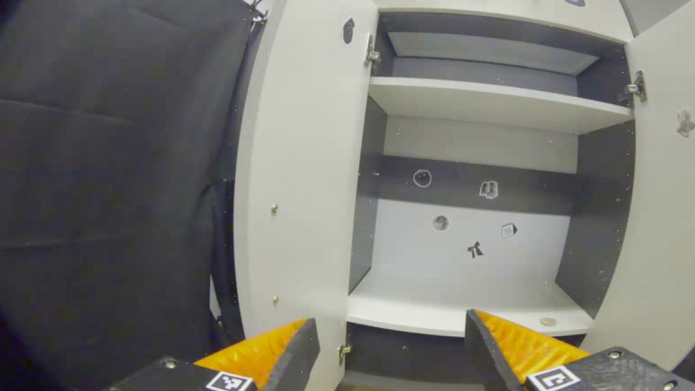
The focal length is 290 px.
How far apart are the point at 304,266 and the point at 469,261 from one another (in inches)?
19.49

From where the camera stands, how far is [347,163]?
412 millimetres

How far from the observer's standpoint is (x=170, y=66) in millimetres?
746

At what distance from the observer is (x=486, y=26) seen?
397 mm

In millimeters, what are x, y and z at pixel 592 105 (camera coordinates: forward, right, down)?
(315, 390, -159)

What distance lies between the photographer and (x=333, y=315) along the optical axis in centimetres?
42.5

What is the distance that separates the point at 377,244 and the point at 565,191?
1.664 feet

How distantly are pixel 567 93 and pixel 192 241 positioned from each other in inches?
49.16

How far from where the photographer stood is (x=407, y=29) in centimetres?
48.2

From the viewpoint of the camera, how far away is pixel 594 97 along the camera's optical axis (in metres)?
0.422

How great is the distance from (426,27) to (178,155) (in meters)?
0.853

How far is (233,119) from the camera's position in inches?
39.77

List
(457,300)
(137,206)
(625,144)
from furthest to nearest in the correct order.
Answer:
1. (137,206)
2. (457,300)
3. (625,144)

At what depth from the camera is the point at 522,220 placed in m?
0.600

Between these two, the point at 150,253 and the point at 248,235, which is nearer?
the point at 248,235

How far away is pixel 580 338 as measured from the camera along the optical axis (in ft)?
1.167

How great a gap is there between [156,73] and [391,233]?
925 millimetres

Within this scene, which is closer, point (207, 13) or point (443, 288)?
point (443, 288)

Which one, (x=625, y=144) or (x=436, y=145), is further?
(x=436, y=145)

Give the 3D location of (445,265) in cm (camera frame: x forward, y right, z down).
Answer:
(67.9, 24.4, 20.6)

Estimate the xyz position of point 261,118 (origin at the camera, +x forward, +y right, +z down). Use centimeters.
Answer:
(21.2, -6.9, -6.7)

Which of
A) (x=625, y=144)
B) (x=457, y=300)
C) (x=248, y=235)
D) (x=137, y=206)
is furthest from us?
(x=137, y=206)

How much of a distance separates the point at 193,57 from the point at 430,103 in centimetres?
87.1
